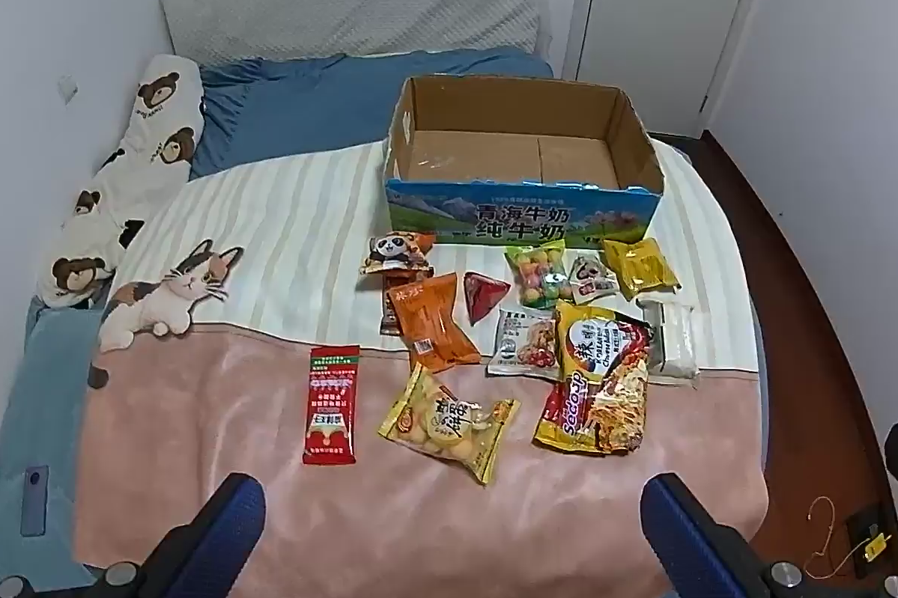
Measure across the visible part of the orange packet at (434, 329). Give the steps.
Actual size: about 10.6 cm
Opposite edges: (420, 280), (446, 368)
Apparent size = sqrt((446 - 420)^2 + (368 - 280)^2) = 92 px
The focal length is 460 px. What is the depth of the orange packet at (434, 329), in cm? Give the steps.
Distance = focal length * actual size / apparent size = 460 * 10.6 / 92 = 53.0 cm
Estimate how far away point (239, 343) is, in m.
0.485
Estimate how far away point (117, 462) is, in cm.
41.4
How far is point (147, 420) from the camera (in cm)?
43.7
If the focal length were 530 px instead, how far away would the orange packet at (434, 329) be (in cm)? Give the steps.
Distance = focal length * actual size / apparent size = 530 * 10.6 / 92 = 61.1 cm
